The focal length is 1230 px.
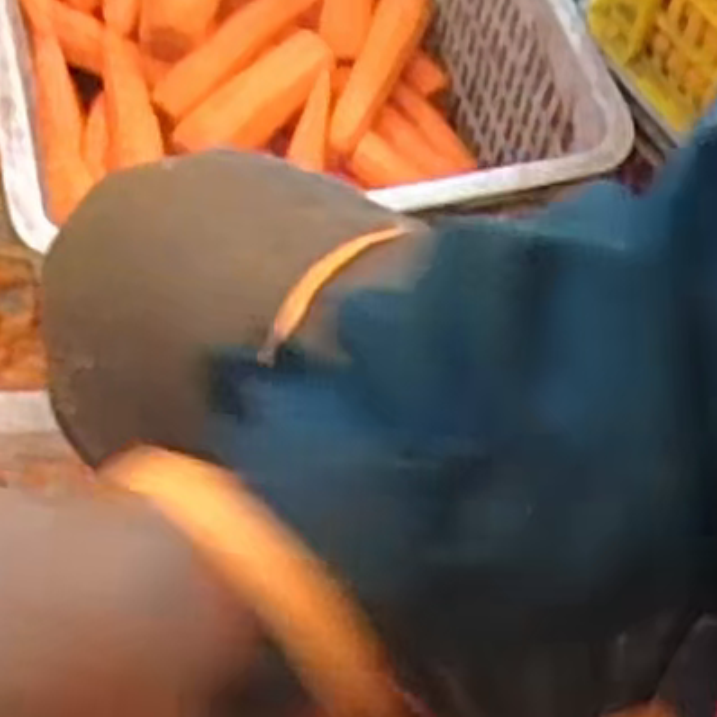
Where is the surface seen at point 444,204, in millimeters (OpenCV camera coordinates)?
(49, -87, 693)

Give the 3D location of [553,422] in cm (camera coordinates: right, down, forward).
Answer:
(4.5, 1.5, 28.2)

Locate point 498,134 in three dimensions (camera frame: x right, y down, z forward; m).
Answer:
(0.102, -0.165, 0.890)

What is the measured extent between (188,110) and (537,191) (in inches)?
14.01

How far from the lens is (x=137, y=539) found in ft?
0.877

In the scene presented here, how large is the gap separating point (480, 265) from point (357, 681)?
0.314ft

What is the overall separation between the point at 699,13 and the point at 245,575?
19.77 inches

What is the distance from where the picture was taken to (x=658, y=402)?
0.280 meters

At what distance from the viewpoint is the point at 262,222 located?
474 mm

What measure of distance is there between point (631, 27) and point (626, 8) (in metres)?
0.013

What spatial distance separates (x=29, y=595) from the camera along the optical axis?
0.256 meters

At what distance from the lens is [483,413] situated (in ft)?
0.925

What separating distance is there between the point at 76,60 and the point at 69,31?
2.7 cm

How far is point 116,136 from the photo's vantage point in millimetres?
938

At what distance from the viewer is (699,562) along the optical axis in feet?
0.931

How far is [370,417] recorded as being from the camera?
11.27 inches

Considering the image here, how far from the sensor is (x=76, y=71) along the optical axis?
3.204ft

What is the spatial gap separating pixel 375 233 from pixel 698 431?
218 millimetres
